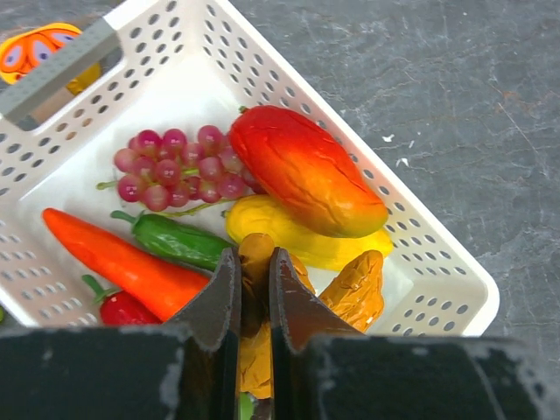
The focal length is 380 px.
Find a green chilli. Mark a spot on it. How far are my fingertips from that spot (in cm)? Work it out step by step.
Where the fingertips would meet: at (258, 258), depth ≈ 14.9 cm
Green chilli: at (175, 241), depth ≈ 26.1 cm
Forward = object depth - fingertip depth = 26.1 - 14.9 = 11.2 cm
Right of the fingertips ≈ -5.9 cm
Down from the fingertips ≈ 0.2 cm
Total distance = sqrt(forward^2 + right^2 + down^2) = sqrt(11.2^2 + (-5.9)^2 + 0.2^2) = 12.7 cm
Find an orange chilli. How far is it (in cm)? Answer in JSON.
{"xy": [117, 262], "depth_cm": 25.0}
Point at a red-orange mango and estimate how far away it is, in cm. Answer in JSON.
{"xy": [305, 170], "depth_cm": 22.1}
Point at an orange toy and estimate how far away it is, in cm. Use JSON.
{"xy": [35, 48], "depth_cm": 26.2}
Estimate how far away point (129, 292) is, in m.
0.25
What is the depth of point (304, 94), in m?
0.24
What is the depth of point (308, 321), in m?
0.08
